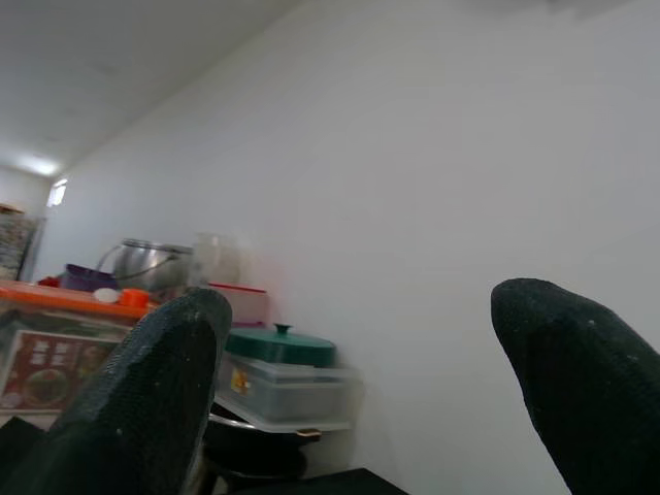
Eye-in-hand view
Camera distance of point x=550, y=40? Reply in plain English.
Point x=550, y=40 lies at roughly 95.8 centimeters from the camera.

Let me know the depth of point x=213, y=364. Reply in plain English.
From the lens, point x=213, y=364 is about 8.4 centimeters away.

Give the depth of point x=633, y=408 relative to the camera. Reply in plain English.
Point x=633, y=408 has a depth from the camera of 6.3 centimeters.

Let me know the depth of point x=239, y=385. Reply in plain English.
Measured from the camera, point x=239, y=385 is 104.4 centimeters away.

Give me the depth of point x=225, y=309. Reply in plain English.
The camera is separated from point x=225, y=309 by 9.5 centimeters.

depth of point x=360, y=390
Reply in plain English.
In camera coordinates, point x=360, y=390 has a depth of 109.9 centimeters.

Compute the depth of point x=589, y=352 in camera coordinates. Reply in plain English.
Along the camera's viewing axis, point x=589, y=352 is 7.1 centimeters out.

